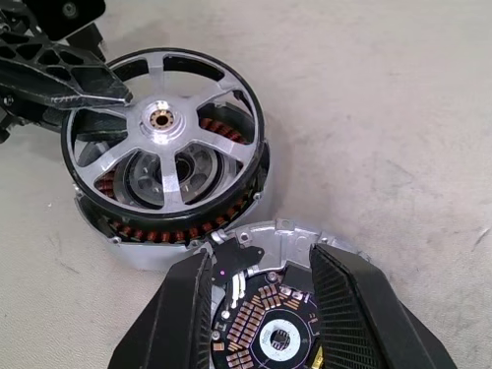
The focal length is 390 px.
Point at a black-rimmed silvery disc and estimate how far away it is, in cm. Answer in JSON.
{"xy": [189, 182], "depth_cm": 16.3}
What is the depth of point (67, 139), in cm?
15.2
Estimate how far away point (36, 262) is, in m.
0.190
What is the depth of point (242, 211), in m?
0.166
